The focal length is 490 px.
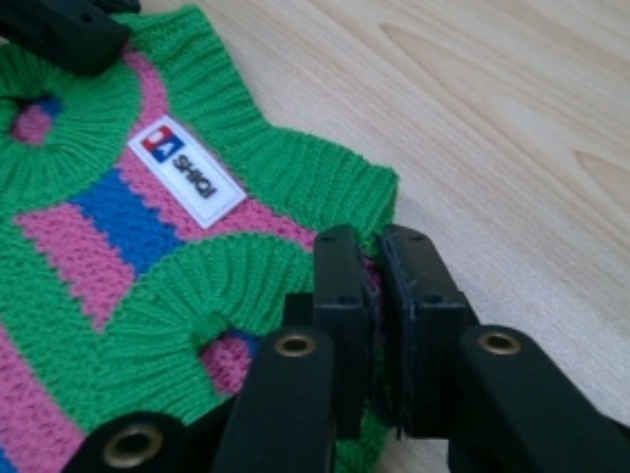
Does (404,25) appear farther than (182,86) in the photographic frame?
Yes

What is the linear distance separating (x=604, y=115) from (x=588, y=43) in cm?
3.0

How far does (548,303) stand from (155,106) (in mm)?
119

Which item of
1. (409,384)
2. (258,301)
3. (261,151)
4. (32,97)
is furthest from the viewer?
(32,97)

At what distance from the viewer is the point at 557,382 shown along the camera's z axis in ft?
0.19

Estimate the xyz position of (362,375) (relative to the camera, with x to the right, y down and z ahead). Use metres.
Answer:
(0.007, 0.021, 0.073)

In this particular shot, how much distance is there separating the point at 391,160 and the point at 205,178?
53mm

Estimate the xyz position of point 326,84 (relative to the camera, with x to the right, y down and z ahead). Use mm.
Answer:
(4, -48, 154)

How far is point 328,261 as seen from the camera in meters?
0.09

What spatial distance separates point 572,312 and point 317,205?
0.07 metres

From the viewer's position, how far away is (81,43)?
0.14 meters

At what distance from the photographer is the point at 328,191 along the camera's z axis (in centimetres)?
11.3

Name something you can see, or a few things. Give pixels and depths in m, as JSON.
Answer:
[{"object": "armhole", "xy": [225, 359], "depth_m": 0.095}, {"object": "white label", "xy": [187, 171], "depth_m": 0.127}]

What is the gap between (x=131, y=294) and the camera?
0.12 meters

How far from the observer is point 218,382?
0.09 m

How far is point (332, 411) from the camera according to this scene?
60 mm

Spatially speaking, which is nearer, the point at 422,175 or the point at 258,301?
the point at 258,301

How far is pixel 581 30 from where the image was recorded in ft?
0.51
